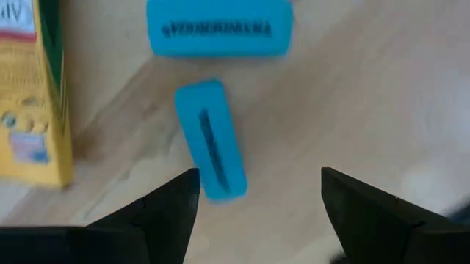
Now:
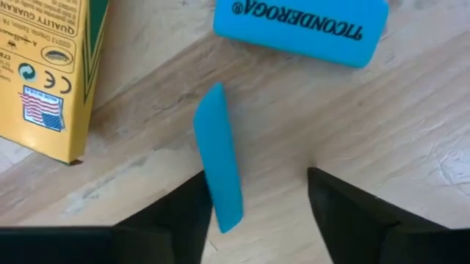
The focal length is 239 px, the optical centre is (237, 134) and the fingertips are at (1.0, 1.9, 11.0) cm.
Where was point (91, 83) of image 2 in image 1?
[65, 117]
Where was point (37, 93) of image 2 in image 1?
[21, 137]
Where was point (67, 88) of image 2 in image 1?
[44, 126]
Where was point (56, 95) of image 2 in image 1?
[37, 134]
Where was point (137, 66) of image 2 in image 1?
[102, 94]
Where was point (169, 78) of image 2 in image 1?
[131, 97]
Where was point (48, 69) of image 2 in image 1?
[25, 115]
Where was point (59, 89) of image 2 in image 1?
[38, 129]
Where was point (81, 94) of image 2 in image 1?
[57, 128]
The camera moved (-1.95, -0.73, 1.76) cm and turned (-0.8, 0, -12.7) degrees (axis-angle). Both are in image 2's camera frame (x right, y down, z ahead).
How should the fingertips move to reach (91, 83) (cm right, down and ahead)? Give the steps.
Same point in image 1: (65, 117)
Lens distortion: small
Corrected for the turn = (65, 117) rotated by (0.8, 0, 12.7) degrees = (73, 76)
Shift in x = 73 − 91 = -18 px
Pixels from centre = 73 − 237 = -164 px
Depth = (focal length × move right − pixels from centre × move ahead) / shift = (239 × (-1.95) − (-164) × 1.76) / (-18) = (-466.05 − (-288.64)) / (-18) = -177.41 / (-18) = 9.9 cm
Right of the camera = (x − centre x) × depth / focal length = (91 − 237) × 9.9 / 239 = -6.0 cm
Down from the camera = (y − centre y) × depth / focal length = (83 − 134) × 9.9 / 239 = -2.1 cm
Offset = (right, down, depth) − fingertips = (-6.0, -2.1, 9.9) − (1.0, 1.9, 11.0) = (-7.0, -4.0, -1.1) cm
Between the fingers? no
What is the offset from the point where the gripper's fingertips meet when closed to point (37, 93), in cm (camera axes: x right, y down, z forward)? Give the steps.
Same point in image 1: (21, 137)
Lens distortion: small
Corrected for the turn = (21, 137) rotated by (0.8, 0, 12.7) degrees = (26, 86)
Shift in x = 26 − 37 = -11 px
Pixels from centre = 26 − 237 = -211 px
Depth = (focal length × move right − pixels from centre × move ahead) / shift = (239 × (-1.95) − (-211) × 1.76) / (-11) = (-466.05 − (-371.36)) / (-11) = -94.69 / (-11) = 8.6 cm
Right of the camera = (x − centre x) × depth / focal length = (37 − 237) × 8.6 / 239 = -7.2 cm
Down from the camera = (y − centre y) × depth / focal length = (93 − 134) × 8.6 / 239 = -1.5 cm
Offset = (right, down, depth) − fingertips = (-7.2, -1.5, 8.6) − (1.0, 1.9, 11.0) = (-8.2, -3.4, -2.4) cm
Between the fingers? no
